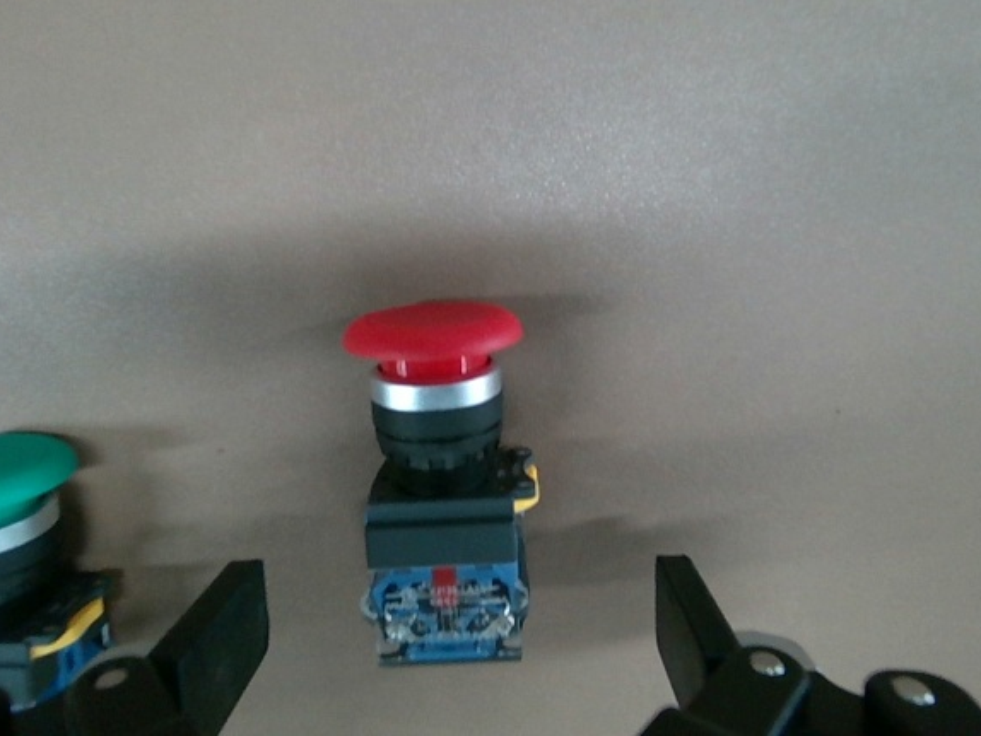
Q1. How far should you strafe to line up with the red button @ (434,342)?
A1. left: 4 mm

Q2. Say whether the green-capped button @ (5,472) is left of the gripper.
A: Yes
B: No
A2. A

